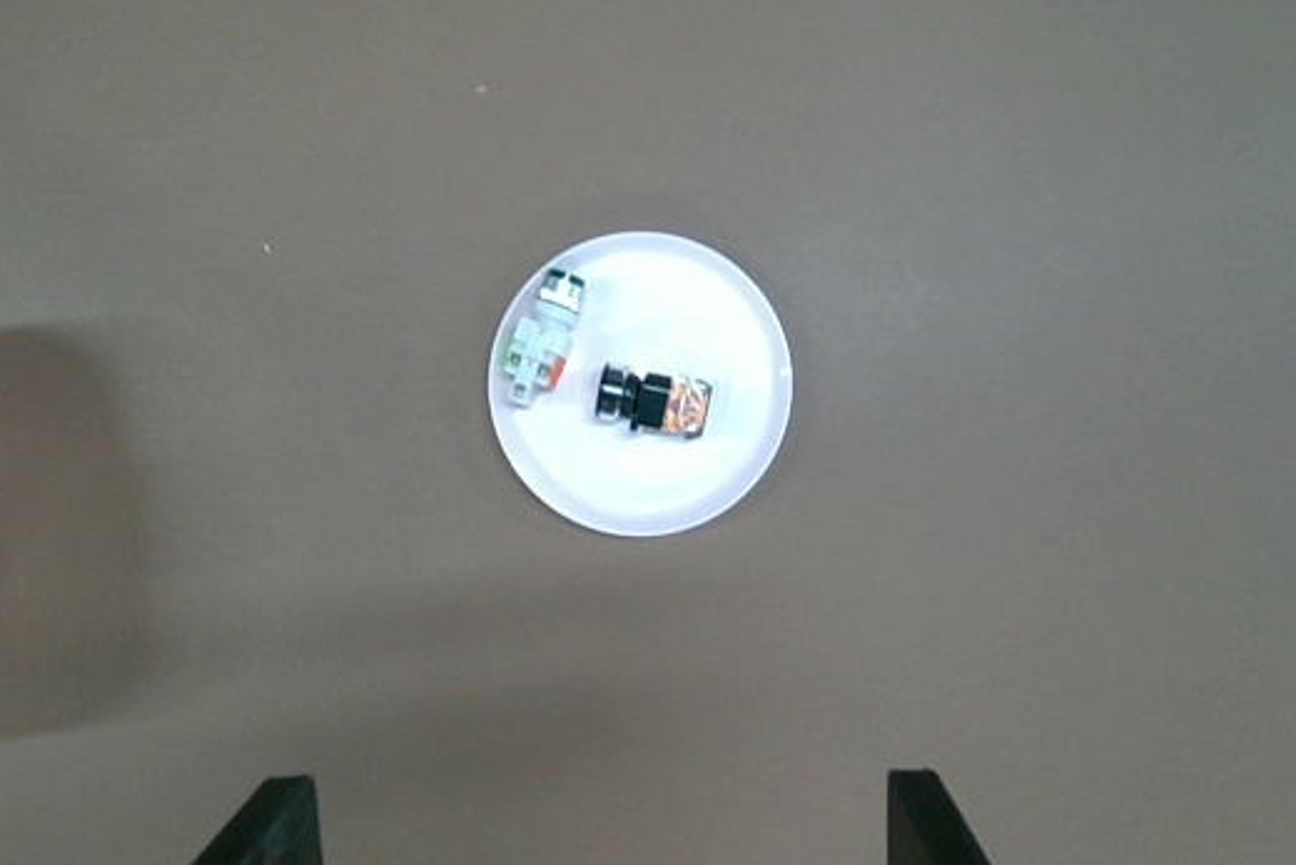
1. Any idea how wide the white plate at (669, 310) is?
184mm.
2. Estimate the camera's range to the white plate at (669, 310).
601mm.
